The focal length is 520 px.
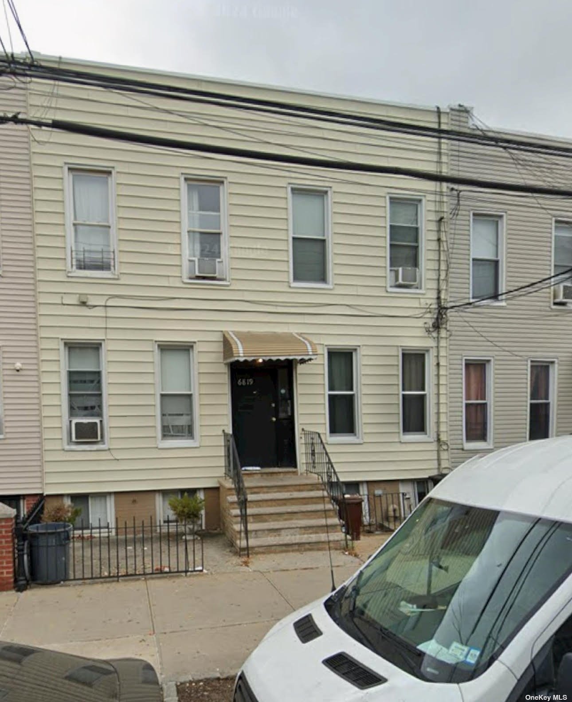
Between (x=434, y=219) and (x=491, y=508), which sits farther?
(x=434, y=219)

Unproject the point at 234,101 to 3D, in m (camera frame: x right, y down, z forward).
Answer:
(-0.93, -4.46, 9.23)

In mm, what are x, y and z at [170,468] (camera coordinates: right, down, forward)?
(-2027, 2063, 9086)

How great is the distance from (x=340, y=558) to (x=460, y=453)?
182 inches

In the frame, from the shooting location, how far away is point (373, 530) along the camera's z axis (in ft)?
31.8

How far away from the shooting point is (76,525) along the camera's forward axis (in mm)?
8727

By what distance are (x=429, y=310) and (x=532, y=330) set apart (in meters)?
2.67

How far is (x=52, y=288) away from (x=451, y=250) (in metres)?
7.71

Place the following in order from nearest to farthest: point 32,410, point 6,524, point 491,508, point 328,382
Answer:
point 491,508 → point 6,524 → point 32,410 → point 328,382

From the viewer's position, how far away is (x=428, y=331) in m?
10.5

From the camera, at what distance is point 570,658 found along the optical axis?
5.42 feet

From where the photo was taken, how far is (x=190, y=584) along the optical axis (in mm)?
6305

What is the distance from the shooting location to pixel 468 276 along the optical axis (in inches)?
427

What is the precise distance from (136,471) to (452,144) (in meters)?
8.92

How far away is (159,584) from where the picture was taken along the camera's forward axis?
20.6ft

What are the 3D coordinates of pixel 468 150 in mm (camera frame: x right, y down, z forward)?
(3814, -4199, 10805)

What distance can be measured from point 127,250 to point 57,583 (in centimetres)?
535

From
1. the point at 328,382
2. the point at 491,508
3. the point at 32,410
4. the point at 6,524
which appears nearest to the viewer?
the point at 491,508

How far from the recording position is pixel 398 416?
10406mm

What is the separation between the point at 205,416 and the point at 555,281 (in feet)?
27.2

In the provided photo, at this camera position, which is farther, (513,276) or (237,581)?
(513,276)

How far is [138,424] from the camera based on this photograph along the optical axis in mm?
9000
